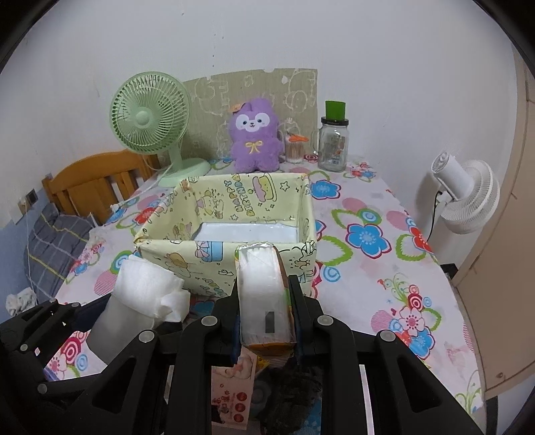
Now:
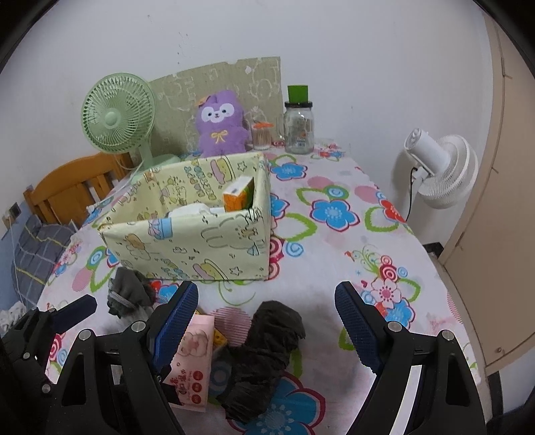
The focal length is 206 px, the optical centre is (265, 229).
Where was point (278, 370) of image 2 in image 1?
[317, 392]
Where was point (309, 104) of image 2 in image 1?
[346, 122]
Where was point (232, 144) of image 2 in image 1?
[266, 155]
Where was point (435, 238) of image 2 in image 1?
[451, 259]
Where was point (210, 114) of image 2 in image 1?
[245, 122]
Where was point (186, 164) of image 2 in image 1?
[226, 178]
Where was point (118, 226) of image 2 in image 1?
[159, 243]
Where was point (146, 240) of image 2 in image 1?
[191, 260]
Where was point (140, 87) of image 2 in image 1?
[175, 88]
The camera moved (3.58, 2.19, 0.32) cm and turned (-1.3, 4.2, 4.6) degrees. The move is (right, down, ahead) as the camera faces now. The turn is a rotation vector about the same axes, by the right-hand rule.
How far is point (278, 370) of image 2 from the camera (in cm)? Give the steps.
Match in image 1: (317, 392)
Lens distortion: too large to triangulate
Depth by eye ≈ 13.8 cm
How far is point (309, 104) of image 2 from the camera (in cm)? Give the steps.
Match in image 1: (346, 122)
Lens distortion: too large to triangulate
Depth by eye ≈ 43.3 cm
